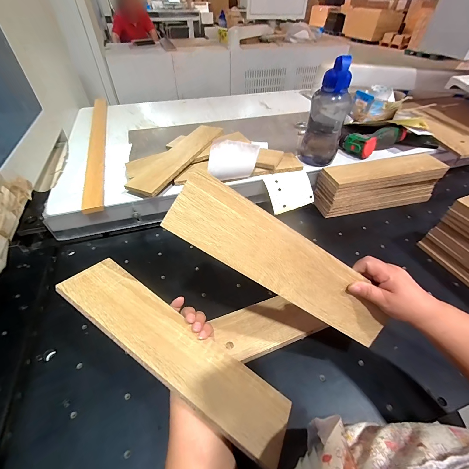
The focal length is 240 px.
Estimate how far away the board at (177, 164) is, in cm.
68.7
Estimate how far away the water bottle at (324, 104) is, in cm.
66.3
